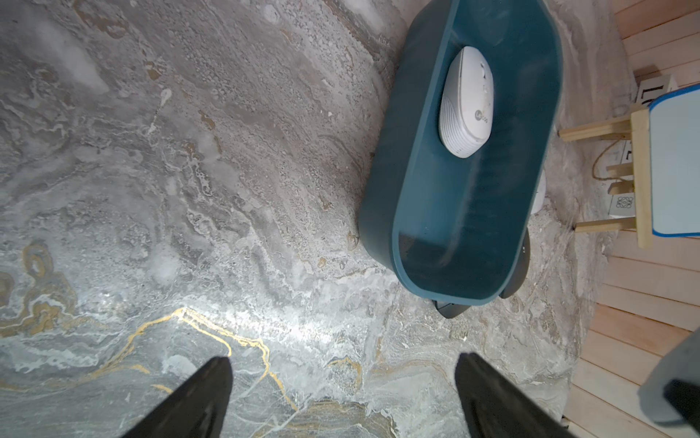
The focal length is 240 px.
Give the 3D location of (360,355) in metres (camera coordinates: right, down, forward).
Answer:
(0.017, 0.121, 0.242)

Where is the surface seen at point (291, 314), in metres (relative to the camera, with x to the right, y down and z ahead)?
(-0.042, 0.069, 0.201)

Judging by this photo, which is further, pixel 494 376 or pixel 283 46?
pixel 283 46

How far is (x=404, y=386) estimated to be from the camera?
280 millimetres

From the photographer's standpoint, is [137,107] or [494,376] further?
[137,107]

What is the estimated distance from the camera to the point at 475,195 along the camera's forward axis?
265 mm

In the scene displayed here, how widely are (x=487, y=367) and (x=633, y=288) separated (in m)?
0.81

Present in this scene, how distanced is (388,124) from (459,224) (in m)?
0.14

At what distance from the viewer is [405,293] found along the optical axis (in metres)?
0.26

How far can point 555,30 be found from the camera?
0.667ft

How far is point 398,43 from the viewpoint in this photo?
215 mm

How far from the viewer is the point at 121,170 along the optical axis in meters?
0.14

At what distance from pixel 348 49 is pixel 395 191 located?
118 mm

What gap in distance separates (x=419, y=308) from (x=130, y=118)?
0.939ft

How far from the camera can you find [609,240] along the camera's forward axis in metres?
0.55

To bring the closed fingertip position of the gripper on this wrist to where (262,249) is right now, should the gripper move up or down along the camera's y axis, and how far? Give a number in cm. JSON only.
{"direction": "up", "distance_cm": 3.2}

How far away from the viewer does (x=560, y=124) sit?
37.1 cm

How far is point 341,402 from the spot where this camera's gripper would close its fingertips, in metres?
0.18

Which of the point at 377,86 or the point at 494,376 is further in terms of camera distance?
the point at 377,86

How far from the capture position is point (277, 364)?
0.20m

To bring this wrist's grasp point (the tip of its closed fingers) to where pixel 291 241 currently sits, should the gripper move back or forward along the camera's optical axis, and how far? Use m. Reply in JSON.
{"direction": "forward", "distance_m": 0.098}

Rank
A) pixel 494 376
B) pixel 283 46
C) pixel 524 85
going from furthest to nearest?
pixel 524 85
pixel 283 46
pixel 494 376

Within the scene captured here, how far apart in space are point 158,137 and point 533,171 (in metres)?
0.29

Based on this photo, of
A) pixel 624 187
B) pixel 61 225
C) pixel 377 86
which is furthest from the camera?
pixel 624 187

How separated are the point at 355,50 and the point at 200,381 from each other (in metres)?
0.22

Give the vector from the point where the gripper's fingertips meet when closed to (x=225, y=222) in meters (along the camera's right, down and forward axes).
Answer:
(-0.081, -0.051, 0.073)

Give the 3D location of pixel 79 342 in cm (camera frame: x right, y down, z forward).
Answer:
(-15.2, 6.4, 14.1)
